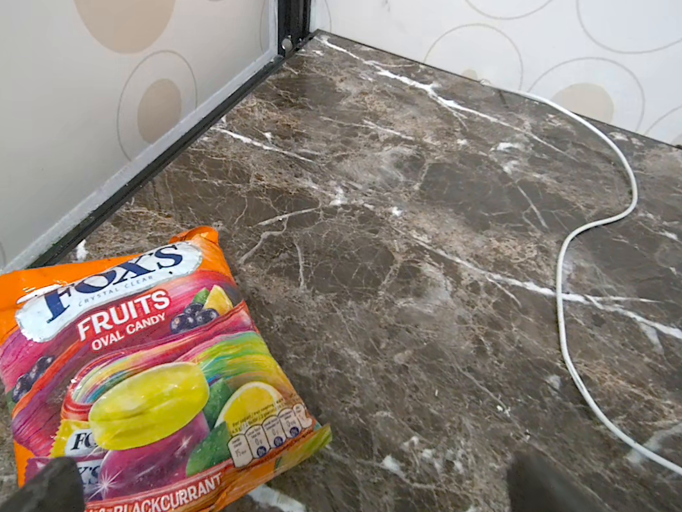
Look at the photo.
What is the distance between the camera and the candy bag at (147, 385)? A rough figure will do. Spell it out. Twenty centimetres.
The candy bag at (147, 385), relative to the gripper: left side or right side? Left.
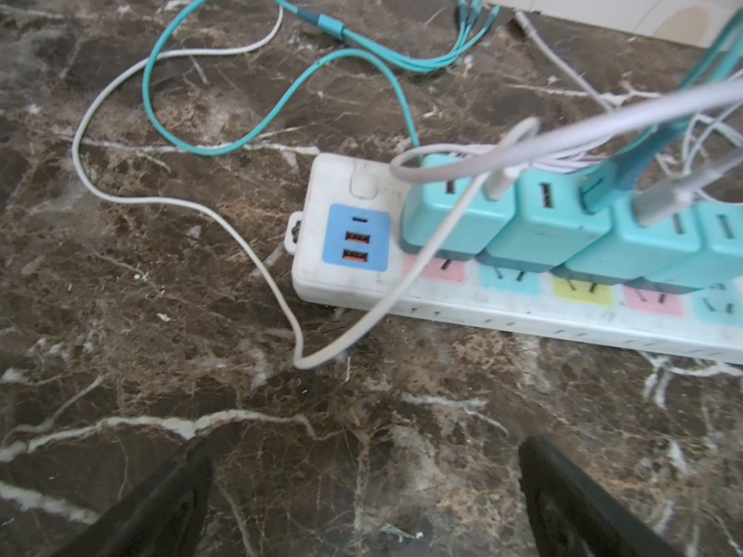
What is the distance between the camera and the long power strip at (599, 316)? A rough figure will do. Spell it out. Sixteen centimetres.
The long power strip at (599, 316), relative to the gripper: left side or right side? Right.
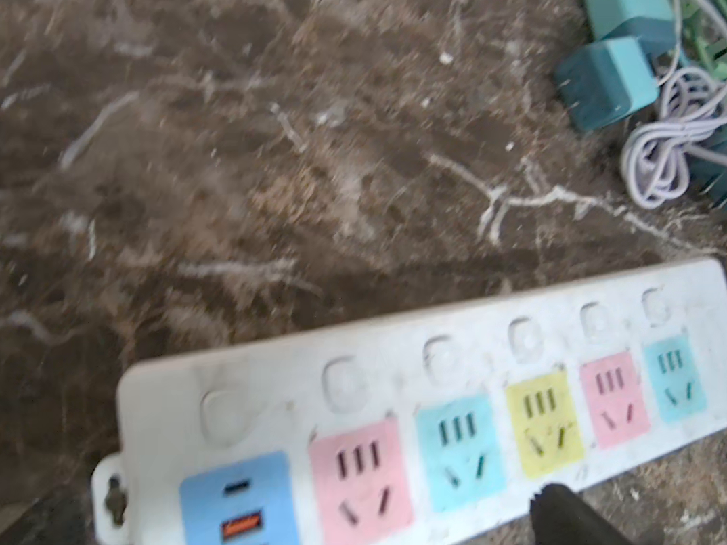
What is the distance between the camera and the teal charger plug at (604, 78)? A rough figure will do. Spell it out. Twenty-five centimetres.
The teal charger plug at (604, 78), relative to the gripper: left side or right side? Right.
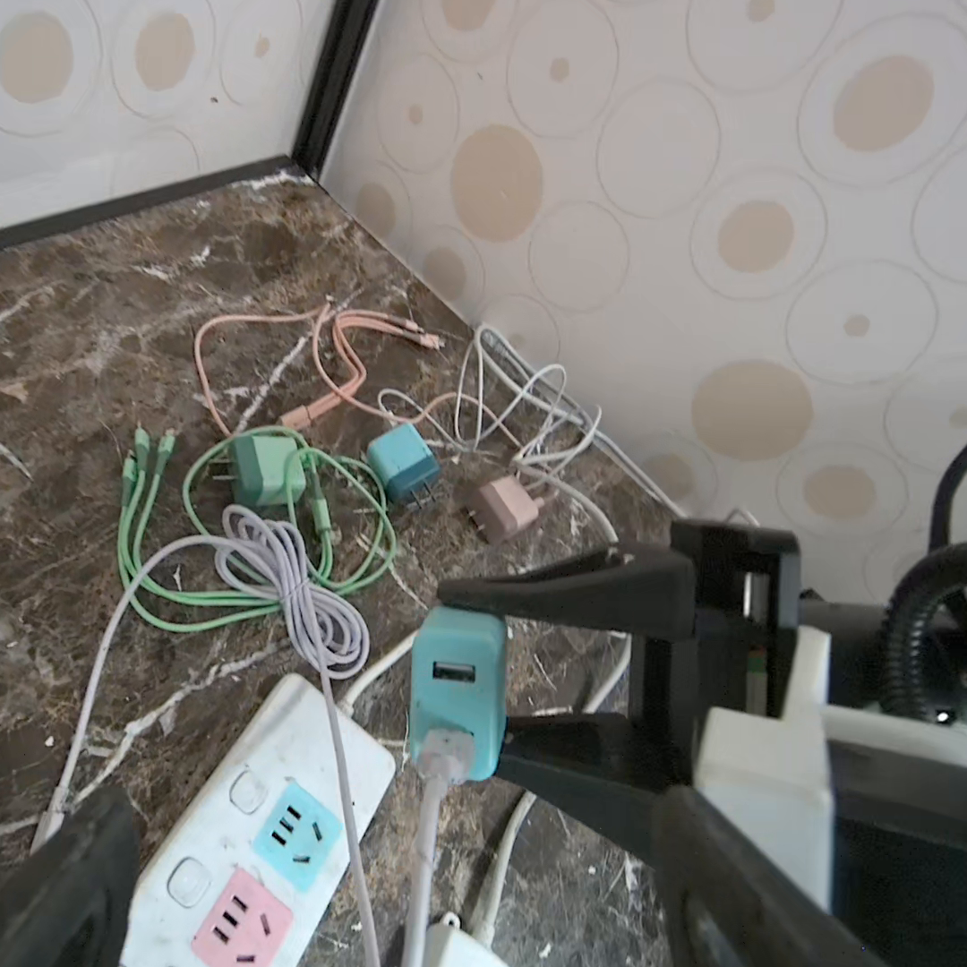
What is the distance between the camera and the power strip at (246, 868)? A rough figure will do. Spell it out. Twenty-eight centimetres.
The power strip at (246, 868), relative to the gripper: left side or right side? Left.
